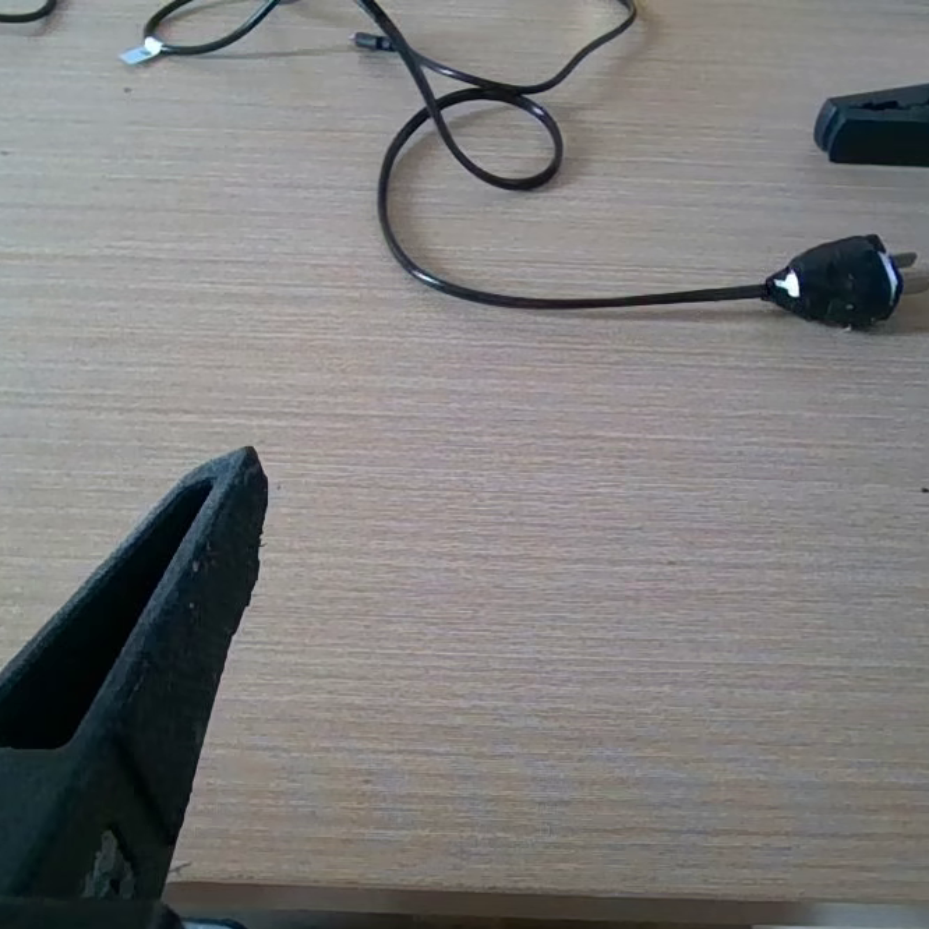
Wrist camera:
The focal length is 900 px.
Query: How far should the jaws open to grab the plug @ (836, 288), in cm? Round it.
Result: Around 4 centimetres
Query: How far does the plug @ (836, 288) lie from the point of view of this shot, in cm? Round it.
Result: Around 35 centimetres
